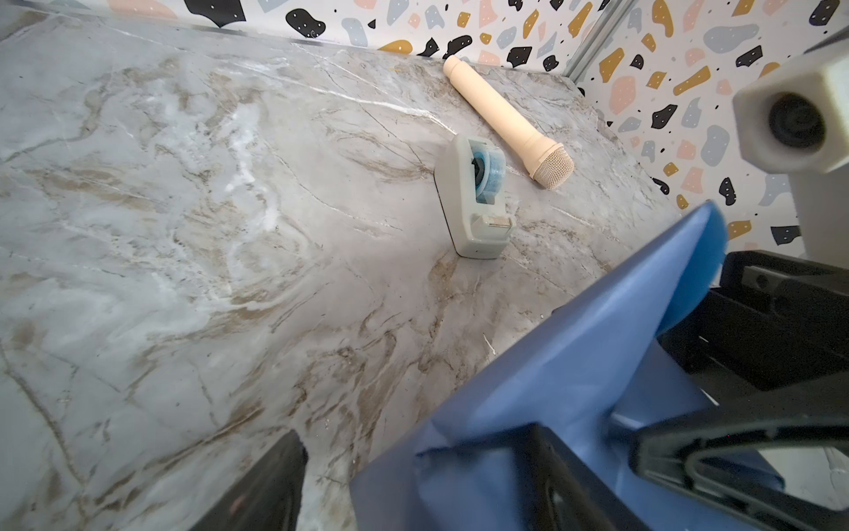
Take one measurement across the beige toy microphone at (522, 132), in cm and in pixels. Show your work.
Real size ≈ 22.1 cm
Edges: (459, 59), (564, 181)
Size in the image = √((564 - 459)² + (181 - 59)²) = 161 px
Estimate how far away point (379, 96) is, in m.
0.37
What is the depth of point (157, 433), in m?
0.16
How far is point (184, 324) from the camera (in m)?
0.19
